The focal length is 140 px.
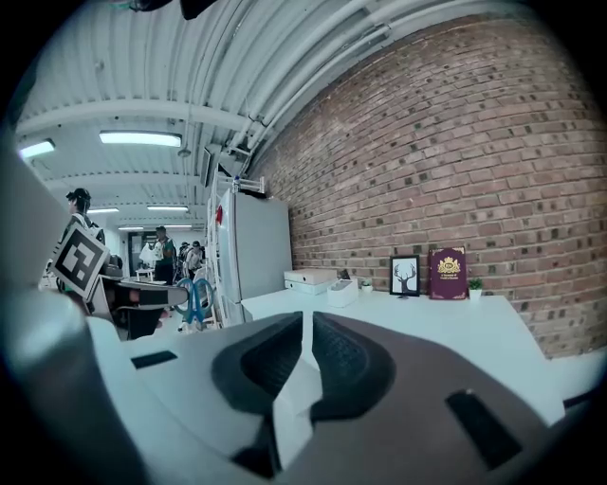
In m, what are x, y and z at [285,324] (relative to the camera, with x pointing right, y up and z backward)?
(-0.013, -0.055, -0.088)

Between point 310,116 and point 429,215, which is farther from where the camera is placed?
point 310,116

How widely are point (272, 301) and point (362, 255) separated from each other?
615mm

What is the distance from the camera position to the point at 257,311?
0.659 meters

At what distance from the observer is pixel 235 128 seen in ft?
5.119

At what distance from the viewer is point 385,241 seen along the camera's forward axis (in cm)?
74.6

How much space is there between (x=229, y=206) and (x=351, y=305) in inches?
40.56

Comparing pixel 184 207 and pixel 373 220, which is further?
pixel 184 207

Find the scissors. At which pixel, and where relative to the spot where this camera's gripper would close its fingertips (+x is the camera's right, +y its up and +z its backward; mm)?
(194, 301), offset (-177, -45, -87)

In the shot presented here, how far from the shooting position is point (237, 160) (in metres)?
2.135

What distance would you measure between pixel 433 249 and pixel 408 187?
0.344 m

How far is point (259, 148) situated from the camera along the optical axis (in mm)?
2103

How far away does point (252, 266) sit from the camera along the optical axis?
1.065 metres

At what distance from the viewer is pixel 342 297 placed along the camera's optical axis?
624 millimetres

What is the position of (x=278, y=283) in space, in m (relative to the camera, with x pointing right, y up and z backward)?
(-0.236, -0.357, -1.203)

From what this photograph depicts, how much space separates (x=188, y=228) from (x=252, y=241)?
4.310 meters

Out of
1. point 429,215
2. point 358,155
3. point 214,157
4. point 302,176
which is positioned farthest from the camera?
point 214,157

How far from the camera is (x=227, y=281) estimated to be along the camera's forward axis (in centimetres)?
109.5
